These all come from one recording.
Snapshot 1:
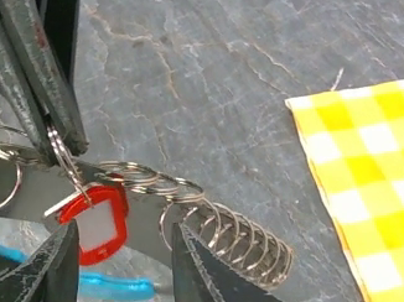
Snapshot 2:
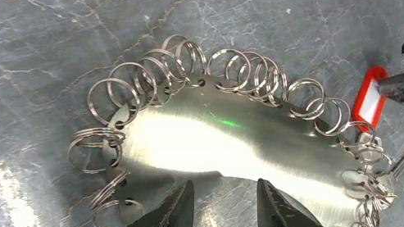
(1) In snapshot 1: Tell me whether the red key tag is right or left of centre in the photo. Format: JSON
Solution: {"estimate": "left"}
